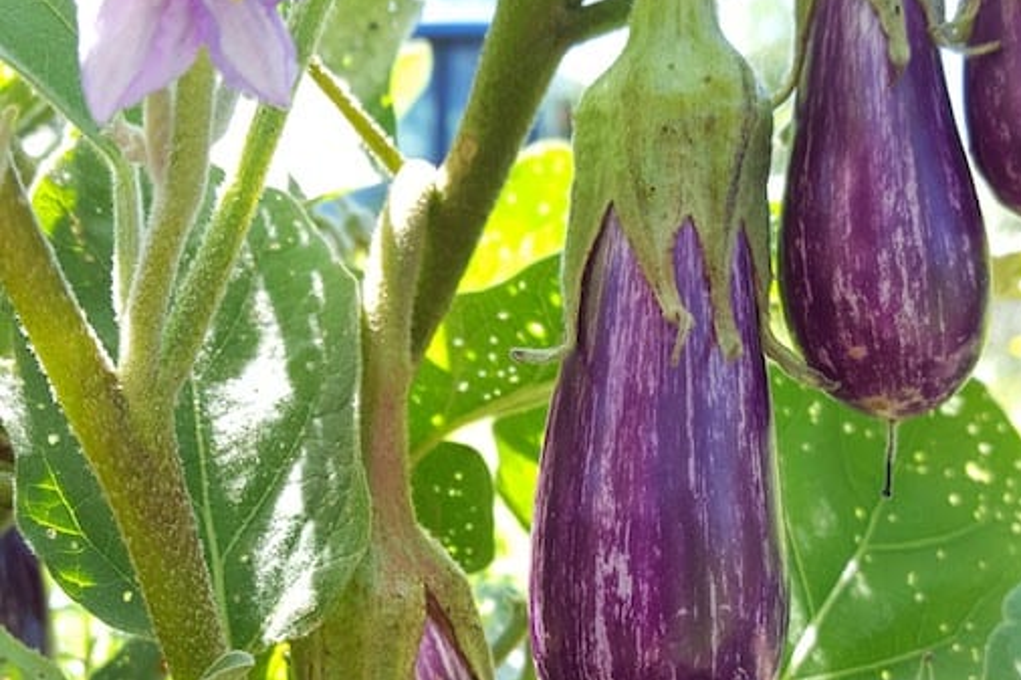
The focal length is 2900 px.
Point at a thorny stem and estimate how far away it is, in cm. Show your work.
Pixel: (168, 247)
Edge pixels: (136, 412), (204, 57)
Apparent size = sqrt((204 - 136)^2 + (412 - 57)^2) = 361 px
Real size: about 4.3 cm
Distance from the camera = focal length * real size / apparent size = 2900 * 4.3 / 361 = 34.5 cm
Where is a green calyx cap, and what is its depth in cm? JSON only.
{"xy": [668, 59], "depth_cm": 36.4}
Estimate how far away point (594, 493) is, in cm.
35.5
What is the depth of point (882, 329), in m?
0.365
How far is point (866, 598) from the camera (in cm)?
50.1
